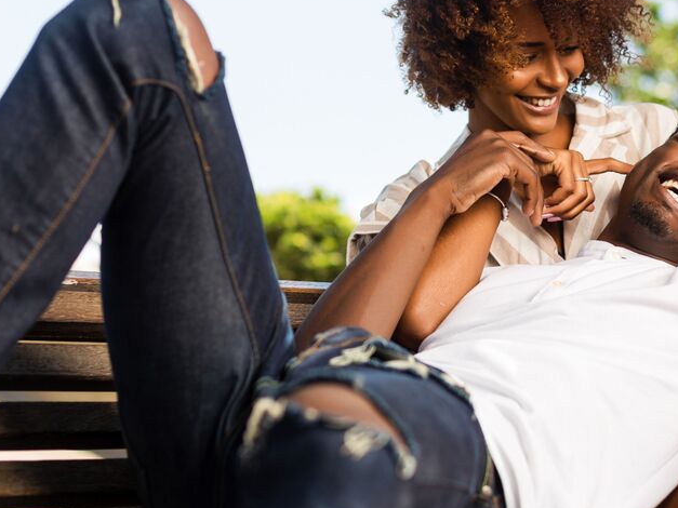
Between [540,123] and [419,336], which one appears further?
[540,123]

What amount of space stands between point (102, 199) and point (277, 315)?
413 millimetres

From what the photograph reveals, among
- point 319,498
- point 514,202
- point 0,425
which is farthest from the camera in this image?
point 514,202

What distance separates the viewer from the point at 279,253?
48.0ft

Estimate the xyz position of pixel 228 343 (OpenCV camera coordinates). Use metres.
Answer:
(-0.17, 0.14, 1.98)

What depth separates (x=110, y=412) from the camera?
8.74 ft

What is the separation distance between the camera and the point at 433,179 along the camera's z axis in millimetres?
2734

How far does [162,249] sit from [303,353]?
286 mm

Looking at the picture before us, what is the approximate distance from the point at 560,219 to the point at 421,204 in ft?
1.86

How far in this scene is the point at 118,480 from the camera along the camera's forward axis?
8.29 ft

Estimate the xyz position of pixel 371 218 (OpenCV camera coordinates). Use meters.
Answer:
(0.08, -0.08, 3.01)

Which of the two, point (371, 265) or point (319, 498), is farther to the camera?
point (371, 265)

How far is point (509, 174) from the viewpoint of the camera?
279 centimetres

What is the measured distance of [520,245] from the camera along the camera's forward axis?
3093 mm

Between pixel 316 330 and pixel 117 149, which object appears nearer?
pixel 117 149

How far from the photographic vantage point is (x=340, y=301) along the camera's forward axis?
2.52 metres

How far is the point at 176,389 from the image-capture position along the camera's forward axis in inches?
77.4

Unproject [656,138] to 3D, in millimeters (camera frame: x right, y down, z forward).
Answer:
(862, -312, 3410)

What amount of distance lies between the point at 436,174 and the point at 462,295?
0.89 ft

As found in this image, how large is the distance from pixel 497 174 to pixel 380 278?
0.41 meters

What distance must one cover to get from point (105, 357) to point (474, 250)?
811mm

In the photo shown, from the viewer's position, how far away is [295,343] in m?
2.48

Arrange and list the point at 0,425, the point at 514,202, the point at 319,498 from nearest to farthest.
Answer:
1. the point at 319,498
2. the point at 0,425
3. the point at 514,202
